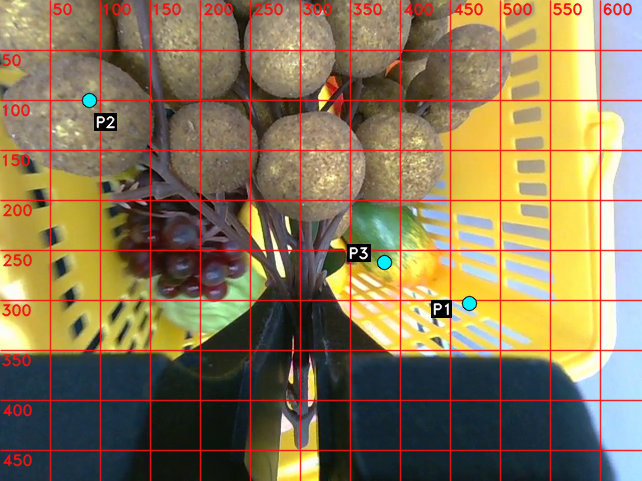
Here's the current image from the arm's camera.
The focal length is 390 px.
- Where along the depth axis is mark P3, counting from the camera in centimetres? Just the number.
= 35
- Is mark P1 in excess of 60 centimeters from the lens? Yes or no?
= No
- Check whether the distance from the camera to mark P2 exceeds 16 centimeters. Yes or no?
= No
